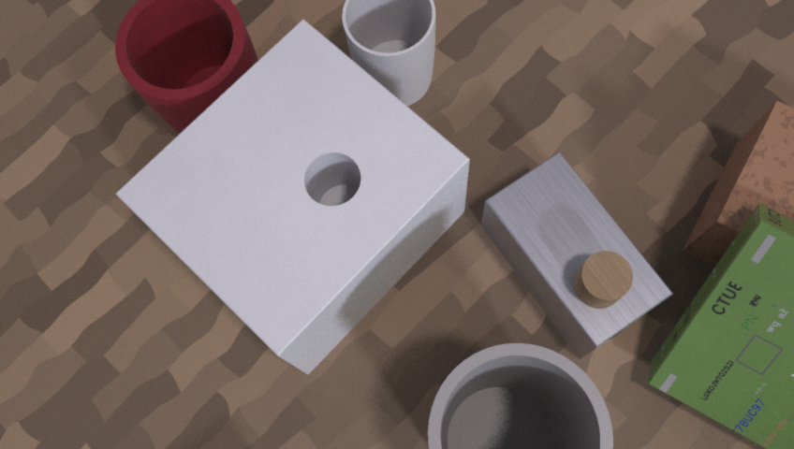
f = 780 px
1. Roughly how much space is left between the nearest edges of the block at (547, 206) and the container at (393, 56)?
2.3 in
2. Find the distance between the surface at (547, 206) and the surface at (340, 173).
3.0 in
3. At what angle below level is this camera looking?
73°
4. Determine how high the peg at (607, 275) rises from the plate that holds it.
0.6 in
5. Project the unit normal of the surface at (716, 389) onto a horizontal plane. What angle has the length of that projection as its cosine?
48°
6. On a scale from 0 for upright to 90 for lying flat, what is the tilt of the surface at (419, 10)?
1°
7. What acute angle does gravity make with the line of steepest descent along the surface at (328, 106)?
90°
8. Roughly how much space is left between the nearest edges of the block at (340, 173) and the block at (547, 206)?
0.3 in
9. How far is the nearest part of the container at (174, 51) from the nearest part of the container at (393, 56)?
1.4 in
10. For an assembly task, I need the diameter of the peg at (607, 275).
0.7 in
